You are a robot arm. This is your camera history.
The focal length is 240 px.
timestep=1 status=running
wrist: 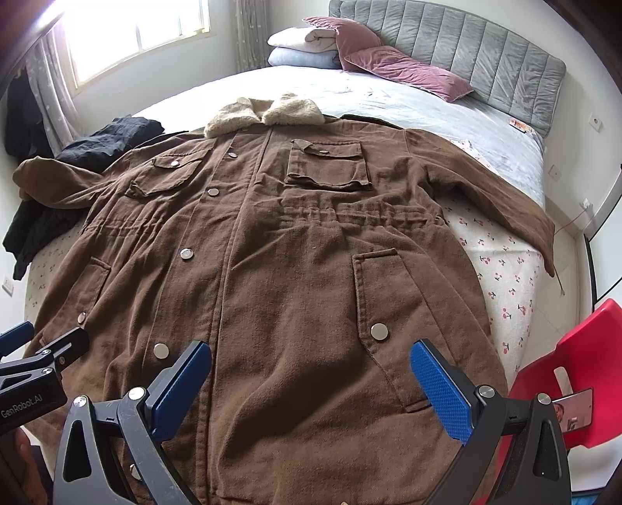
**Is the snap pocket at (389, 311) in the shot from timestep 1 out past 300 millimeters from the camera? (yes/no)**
No

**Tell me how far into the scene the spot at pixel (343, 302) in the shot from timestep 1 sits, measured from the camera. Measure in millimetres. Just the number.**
206

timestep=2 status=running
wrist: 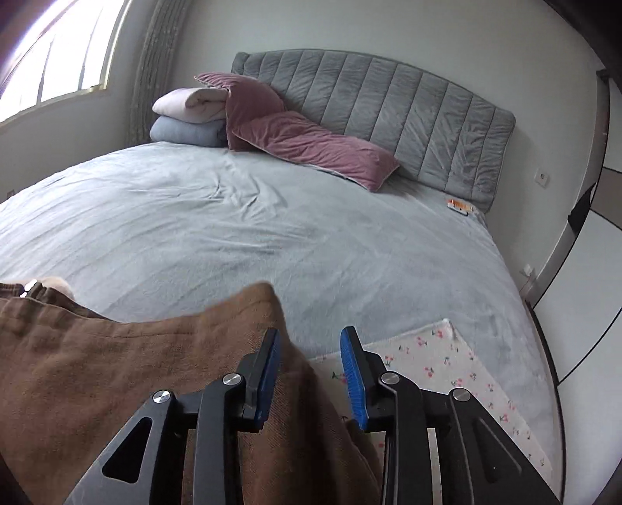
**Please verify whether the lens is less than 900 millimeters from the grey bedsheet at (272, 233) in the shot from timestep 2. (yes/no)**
Yes

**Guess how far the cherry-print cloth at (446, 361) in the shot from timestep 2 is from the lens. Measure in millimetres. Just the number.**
245

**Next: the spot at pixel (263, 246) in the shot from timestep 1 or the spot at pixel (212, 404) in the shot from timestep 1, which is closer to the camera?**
spot at pixel (212, 404) in the shot from timestep 1

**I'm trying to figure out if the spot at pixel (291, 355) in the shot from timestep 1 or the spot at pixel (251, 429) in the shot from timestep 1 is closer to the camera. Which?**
spot at pixel (251, 429) in the shot from timestep 1

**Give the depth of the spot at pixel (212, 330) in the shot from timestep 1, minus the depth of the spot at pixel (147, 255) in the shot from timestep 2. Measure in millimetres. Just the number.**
-86

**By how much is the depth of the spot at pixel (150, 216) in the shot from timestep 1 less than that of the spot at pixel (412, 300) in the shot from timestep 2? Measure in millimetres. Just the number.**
56

